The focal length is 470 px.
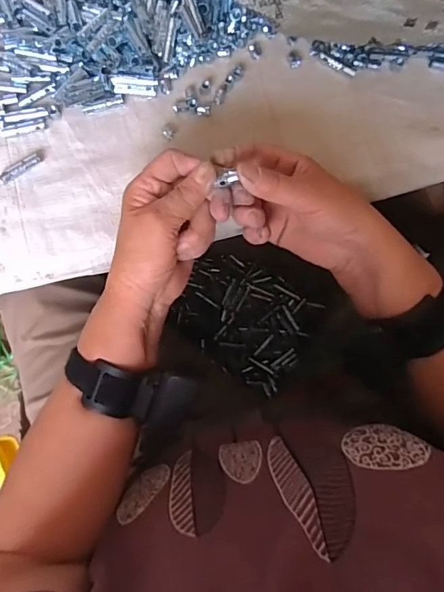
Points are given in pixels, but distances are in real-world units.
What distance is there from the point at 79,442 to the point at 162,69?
13.29 inches

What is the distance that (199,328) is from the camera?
766 mm

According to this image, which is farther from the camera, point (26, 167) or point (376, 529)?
point (26, 167)

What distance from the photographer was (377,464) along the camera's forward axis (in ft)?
1.175

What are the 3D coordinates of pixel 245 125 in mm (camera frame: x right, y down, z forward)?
(23, -170, 447)

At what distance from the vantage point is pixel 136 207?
14.24 inches

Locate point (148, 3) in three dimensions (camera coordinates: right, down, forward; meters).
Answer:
(-0.073, -0.290, 0.417)

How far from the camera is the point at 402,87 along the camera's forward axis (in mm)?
463

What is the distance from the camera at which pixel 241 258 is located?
76.1 cm

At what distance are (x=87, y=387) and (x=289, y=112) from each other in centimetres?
31.2

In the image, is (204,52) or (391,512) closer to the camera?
(391,512)

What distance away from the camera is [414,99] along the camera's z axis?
463 mm

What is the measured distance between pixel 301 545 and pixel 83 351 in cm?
18.9

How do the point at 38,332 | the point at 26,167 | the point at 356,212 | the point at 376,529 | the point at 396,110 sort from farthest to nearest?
the point at 38,332
the point at 396,110
the point at 26,167
the point at 356,212
the point at 376,529

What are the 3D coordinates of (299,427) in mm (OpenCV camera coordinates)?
(60, 100, 416)

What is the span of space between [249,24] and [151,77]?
11.6 cm

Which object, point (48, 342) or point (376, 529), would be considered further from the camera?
point (48, 342)

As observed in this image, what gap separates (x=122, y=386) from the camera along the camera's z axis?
372 millimetres

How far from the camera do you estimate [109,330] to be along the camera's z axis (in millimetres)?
363

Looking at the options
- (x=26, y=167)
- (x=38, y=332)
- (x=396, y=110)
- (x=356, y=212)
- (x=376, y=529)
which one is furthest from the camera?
(x=38, y=332)

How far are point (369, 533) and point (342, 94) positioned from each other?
0.364 m

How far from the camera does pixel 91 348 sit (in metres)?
0.368

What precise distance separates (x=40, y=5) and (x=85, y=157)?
0.161 metres
